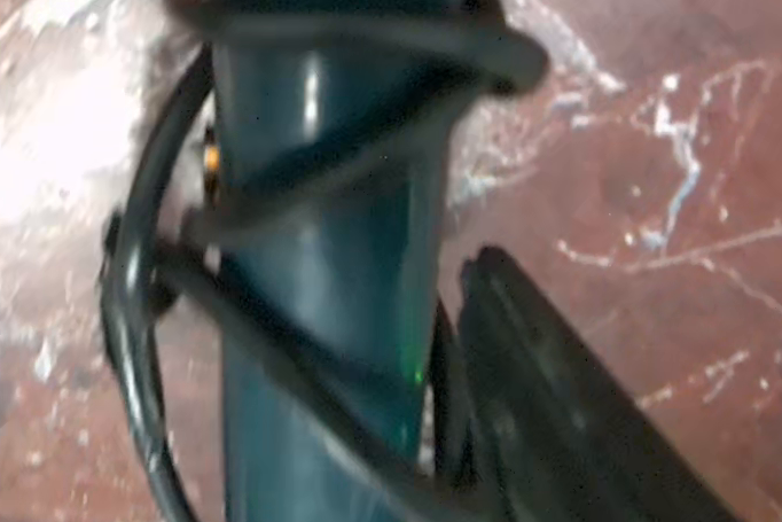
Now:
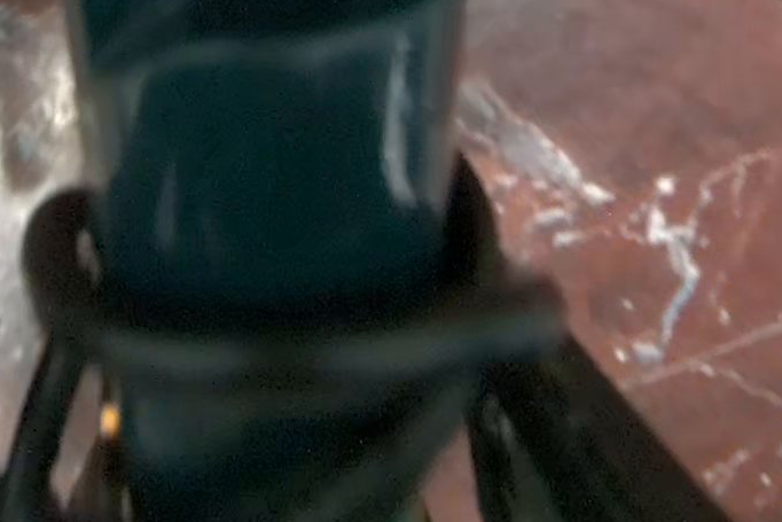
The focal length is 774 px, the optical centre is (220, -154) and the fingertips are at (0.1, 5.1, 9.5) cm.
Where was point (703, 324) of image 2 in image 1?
[704, 218]
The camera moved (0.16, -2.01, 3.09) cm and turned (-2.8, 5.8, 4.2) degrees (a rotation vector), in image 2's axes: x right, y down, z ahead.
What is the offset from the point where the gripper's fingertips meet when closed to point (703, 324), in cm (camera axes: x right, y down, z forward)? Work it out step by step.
In image 1: (704, 218)
Lens distortion: small
Corrected for the turn = (704, 218) rotated by (2.8, -5.8, -4.2) degrees = (615, 123)
Parallax in y = 123 − 324 = -201 px
Pixels from centre = 123 − (-154) = 277 px
Depth = (focal length × move down − pixels from centre × move ahead) ÷ parallax = (774 × (-2.01) − 277 × 3.09) ÷ (-201) = (-1555.74 − 855.93) ÷ (-201) = -2411.67 ÷ (-201) = 12.0 cm
Right of the camera ≈ 7.5 cm
Down from the camera ≈ 6.9 cm
From the fingertips = (right, down, depth) − fingertips = (7.5, 6.9, 12.0) − (0.1, 5.1, 9.5) = (7.4, 1.8, 2.5) cm
Would closing now pinch that exact spot? no
